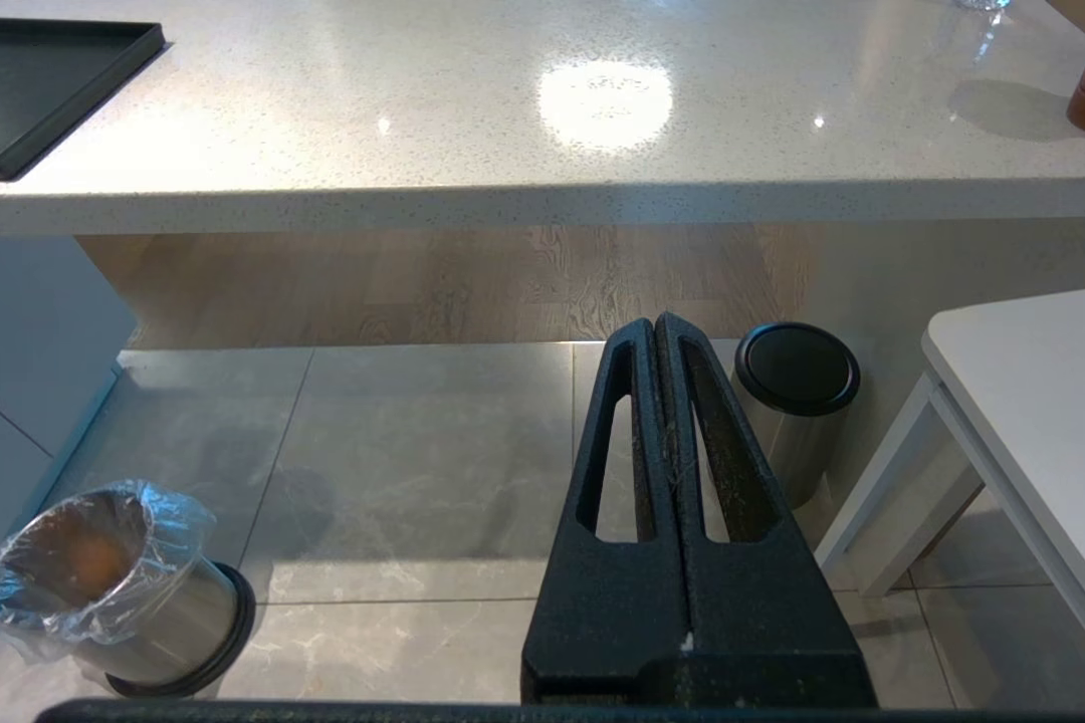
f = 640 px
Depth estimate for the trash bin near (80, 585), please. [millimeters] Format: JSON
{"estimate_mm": 930}
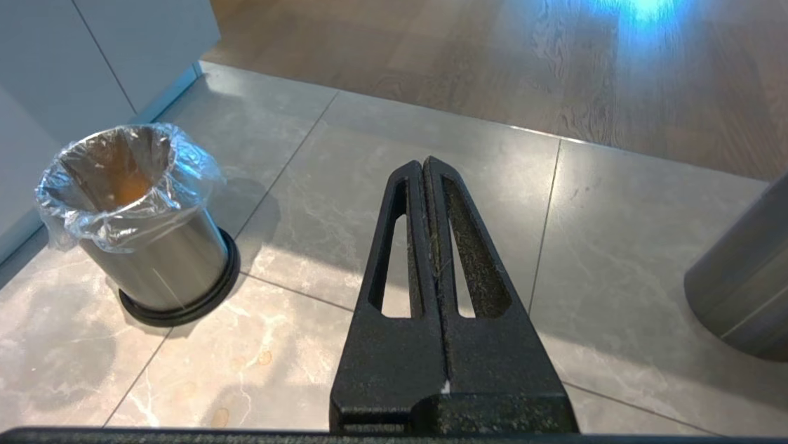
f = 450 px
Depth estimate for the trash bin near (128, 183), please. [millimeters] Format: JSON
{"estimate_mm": 761}
